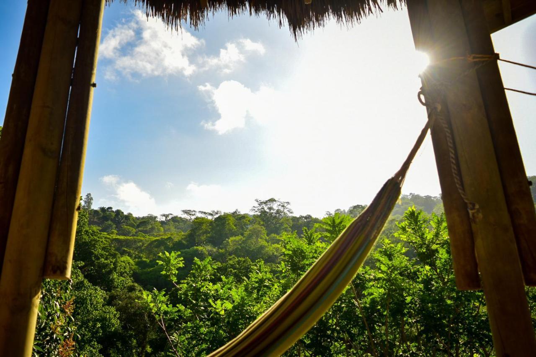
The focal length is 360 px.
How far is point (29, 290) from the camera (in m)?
1.362
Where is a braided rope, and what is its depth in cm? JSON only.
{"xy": [452, 156], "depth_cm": 136.7}
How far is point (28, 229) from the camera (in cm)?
140.1
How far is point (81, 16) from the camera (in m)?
1.718
